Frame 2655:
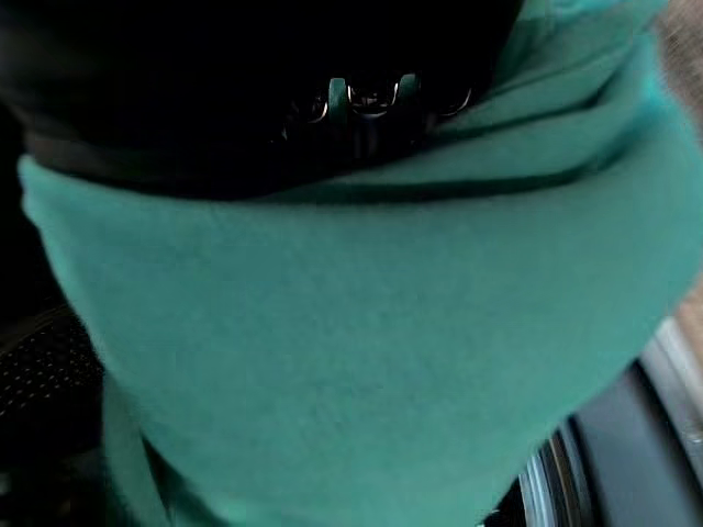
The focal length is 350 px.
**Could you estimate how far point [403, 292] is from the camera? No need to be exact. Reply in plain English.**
It's about 0.06 meters away.

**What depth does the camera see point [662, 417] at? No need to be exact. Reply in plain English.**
Its depth is about 0.20 meters.

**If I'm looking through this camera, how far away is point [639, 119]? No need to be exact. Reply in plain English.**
0.07 meters.

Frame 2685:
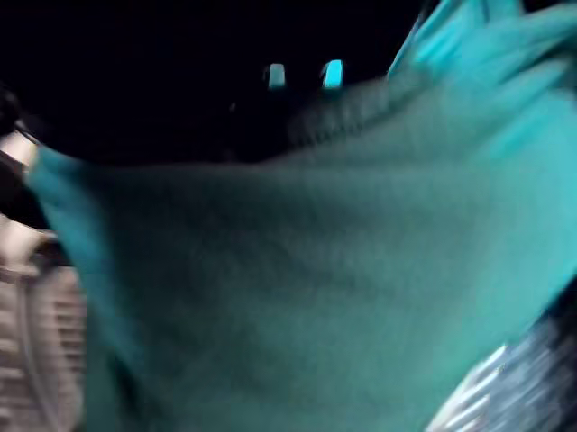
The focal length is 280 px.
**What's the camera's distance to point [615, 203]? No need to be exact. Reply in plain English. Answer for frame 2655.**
Depth: 0.07 meters.

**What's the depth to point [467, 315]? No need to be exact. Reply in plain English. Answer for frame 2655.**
About 0.06 meters from the camera.

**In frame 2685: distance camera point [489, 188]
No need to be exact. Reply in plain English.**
The depth is 0.07 meters.

